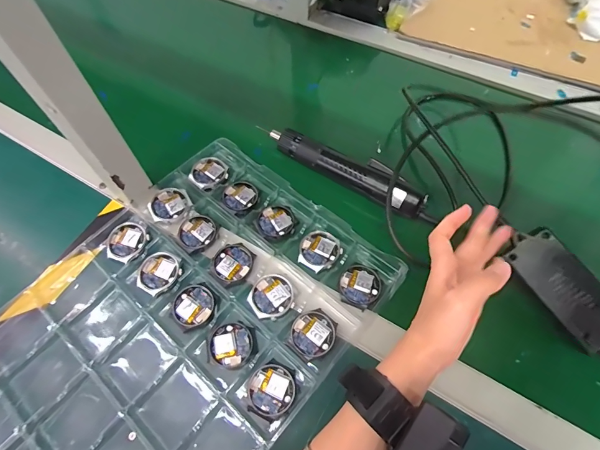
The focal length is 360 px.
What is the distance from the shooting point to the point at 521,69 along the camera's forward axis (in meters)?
0.553

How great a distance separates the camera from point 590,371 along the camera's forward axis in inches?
14.41

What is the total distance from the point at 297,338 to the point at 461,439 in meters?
0.162

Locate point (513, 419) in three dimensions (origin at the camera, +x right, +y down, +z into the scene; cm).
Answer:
(19.7, 18.0, 34.1)

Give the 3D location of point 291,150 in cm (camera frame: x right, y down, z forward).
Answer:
(-1.3, -9.8, 46.4)

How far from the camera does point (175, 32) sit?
2.099 ft

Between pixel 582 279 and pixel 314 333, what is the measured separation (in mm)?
259

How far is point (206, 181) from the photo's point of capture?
464 millimetres

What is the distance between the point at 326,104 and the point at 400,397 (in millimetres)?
584

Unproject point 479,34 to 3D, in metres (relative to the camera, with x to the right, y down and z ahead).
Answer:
(0.282, -0.303, 0.582)

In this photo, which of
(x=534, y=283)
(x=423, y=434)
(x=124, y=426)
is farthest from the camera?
(x=534, y=283)

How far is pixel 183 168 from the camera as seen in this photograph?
0.458m

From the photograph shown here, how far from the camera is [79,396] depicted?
341mm

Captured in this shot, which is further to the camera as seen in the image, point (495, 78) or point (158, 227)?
point (495, 78)

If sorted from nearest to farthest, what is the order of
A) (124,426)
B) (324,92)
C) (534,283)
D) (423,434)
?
(423,434) < (124,426) < (534,283) < (324,92)

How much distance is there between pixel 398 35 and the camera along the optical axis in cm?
59.5

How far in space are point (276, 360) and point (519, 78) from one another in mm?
532

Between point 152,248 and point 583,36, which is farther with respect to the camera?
point 583,36

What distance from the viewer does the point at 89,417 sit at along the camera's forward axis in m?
0.335

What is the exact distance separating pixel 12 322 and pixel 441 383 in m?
0.461

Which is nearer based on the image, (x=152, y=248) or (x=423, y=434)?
(x=423, y=434)

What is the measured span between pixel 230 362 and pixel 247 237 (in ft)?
0.473

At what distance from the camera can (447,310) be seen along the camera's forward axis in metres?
0.283
